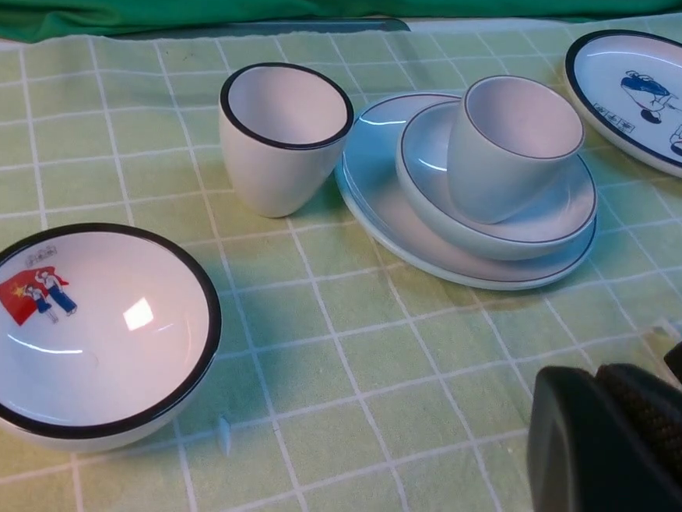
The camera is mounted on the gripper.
Question: Which direction, right or left, would a robot push the cup @ (286, 111) to get it to the bowl @ (89, 318)?
Answer: left

Question: Does the cup @ (286, 111) measure less than 20cm in width?
Answer: yes

Question: is the bowl @ (89, 318) down or up from the cup @ (286, 111) in the photo? one word answer
Answer: down

